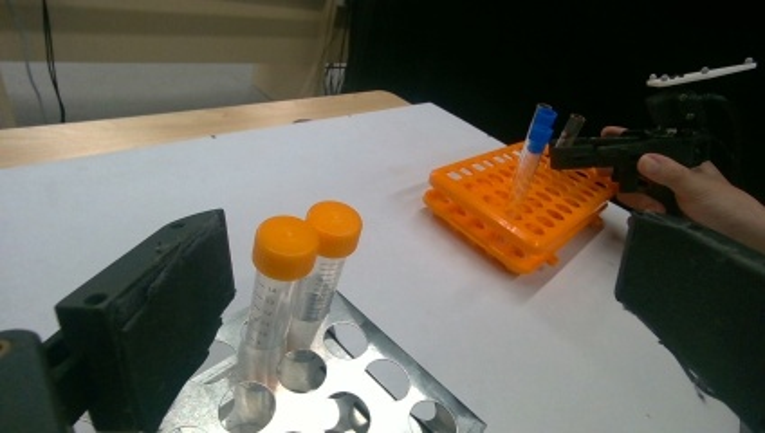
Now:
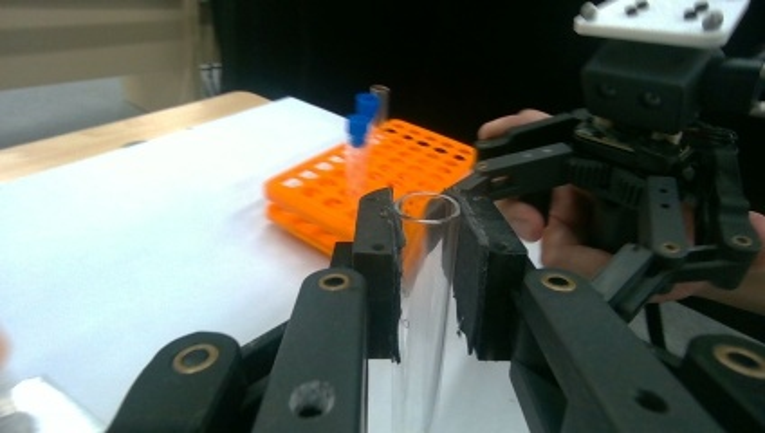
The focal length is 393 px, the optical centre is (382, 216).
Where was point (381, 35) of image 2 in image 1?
[508, 56]
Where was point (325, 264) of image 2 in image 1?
[472, 253]
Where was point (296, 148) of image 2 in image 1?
[439, 149]
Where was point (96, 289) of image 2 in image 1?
hidden
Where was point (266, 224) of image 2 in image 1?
[420, 208]
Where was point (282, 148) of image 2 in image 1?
[426, 146]
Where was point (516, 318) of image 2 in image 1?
on the gripper
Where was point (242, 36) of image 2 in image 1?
[373, 42]
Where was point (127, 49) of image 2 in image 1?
[269, 41]
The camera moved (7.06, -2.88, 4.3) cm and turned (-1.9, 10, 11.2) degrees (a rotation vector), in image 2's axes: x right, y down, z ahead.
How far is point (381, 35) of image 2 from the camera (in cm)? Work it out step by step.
Match in image 1: (508, 56)
Lens distortion: small
Without the rotation = (508, 56) rotated by (1.9, -10, -11.2) degrees = (404, 32)
Shift in x = 404 - 381 = 23 px
Pixels from centre = 404 - 382 = 22 px
Depth = (focal length · move right - pixels from centre · move ahead) / shift = (393 · 7.06 - 22 · 4.3) / 23 = (2774.58 - 94.6) / 23 = 2679.98 / 23 = 116.5 cm
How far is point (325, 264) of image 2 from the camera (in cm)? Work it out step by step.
Match in image 1: (472, 253)
Lens distortion: small
Without the rotation = (472, 253) rotated by (1.9, -10, -11.2) degrees = (406, 228)
Shift in x = 406 - 325 = 81 px
Pixels from centre = 406 - 382 = 24 px
Depth = (focal length · move right - pixels from centre · move ahead) / shift = (393 · 7.06 - 24 · 4.3) / 81 = (2774.58 - 103.2) / 81 = 2671.38 / 81 = 33.0 cm
